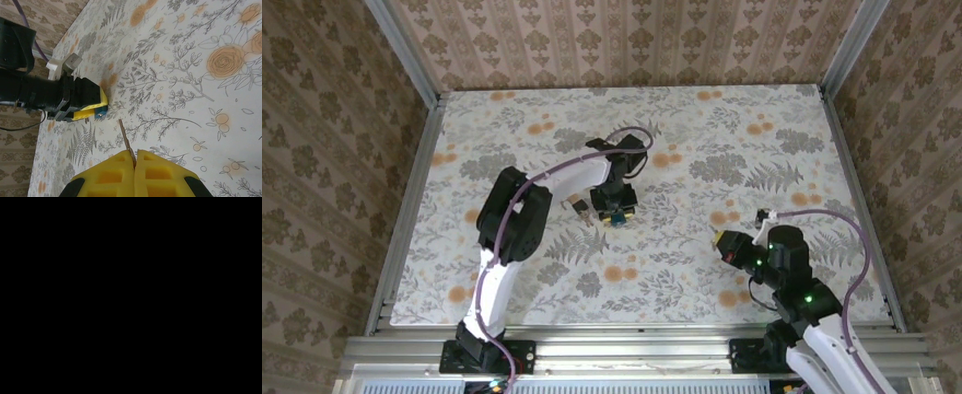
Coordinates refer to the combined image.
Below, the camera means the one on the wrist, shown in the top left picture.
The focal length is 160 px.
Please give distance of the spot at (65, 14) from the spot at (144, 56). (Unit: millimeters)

My estimate is 559 millimeters.

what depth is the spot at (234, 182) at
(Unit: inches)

The depth is 5.9 inches.

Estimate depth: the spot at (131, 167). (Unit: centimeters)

Its depth is about 7.2 centimeters.

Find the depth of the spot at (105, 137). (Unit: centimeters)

Approximately 32.0 centimeters.

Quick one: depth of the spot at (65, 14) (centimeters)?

About 66.4 centimeters from the camera.

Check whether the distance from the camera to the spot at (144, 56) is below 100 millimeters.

Nope

